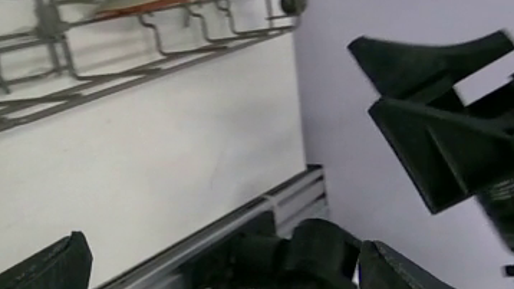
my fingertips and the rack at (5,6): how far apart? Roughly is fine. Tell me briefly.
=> Right now, the rack at (5,6) is 336 millimetres from the gripper tips.
